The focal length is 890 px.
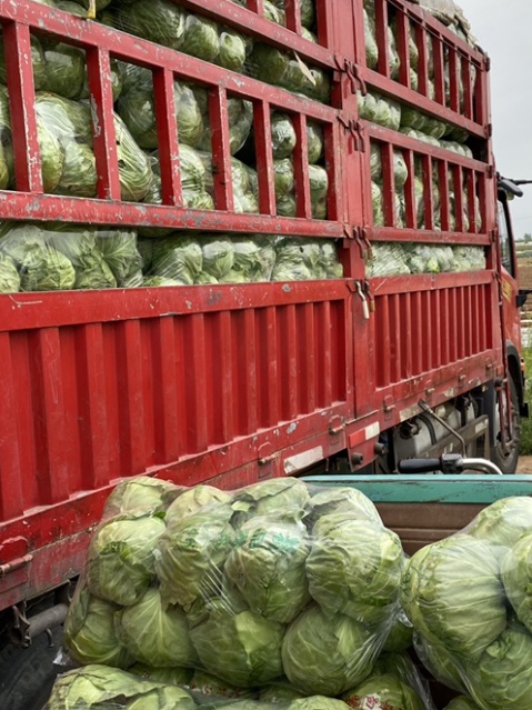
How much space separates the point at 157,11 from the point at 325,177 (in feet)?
4.59

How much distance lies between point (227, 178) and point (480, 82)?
4014mm

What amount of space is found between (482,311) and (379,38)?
268cm

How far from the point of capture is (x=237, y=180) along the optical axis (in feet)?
11.5

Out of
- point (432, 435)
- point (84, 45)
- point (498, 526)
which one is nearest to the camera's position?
point (498, 526)

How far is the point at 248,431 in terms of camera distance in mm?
3558

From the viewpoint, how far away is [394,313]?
4946mm

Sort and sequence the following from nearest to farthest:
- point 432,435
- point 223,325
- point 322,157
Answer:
point 223,325
point 322,157
point 432,435

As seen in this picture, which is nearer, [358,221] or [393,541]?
[393,541]

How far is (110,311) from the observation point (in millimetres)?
2759

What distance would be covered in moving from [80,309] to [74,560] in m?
0.73

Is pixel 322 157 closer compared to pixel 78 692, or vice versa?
pixel 78 692

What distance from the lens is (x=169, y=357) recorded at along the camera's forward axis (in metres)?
3.07

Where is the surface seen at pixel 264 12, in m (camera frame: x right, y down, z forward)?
(0.00, -1.42, 3.67)

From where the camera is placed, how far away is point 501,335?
24.2 feet

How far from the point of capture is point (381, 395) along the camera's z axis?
4768 millimetres

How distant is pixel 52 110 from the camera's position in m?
2.64

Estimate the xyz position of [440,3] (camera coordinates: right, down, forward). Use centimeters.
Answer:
(117, -236, 591)

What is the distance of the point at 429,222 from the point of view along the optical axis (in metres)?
5.61

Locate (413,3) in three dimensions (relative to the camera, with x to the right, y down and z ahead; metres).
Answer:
(0.90, -2.13, 5.34)

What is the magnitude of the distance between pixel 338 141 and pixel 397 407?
5.10 feet

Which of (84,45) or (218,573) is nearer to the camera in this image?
(218,573)

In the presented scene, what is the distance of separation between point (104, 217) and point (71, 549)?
0.99 m
